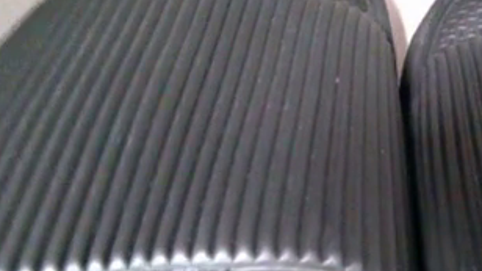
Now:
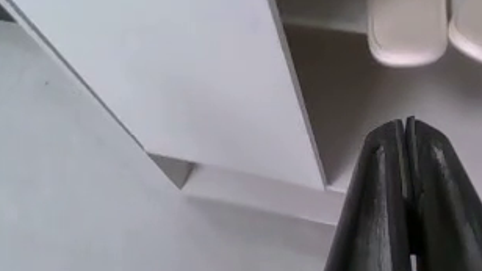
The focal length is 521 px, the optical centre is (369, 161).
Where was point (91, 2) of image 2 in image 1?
out of view
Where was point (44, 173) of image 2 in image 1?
out of view
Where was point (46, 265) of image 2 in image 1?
out of view
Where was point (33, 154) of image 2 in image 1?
out of view
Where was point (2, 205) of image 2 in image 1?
out of view
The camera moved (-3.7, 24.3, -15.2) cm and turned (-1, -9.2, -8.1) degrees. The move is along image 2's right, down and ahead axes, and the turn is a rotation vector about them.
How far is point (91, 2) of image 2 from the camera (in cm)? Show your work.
Match in image 1: out of view, so can't triangulate
Estimated depth ≈ 47.1 cm
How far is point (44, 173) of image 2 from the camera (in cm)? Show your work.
Match in image 1: out of view, so can't triangulate
Estimated depth ≈ 93.4 cm
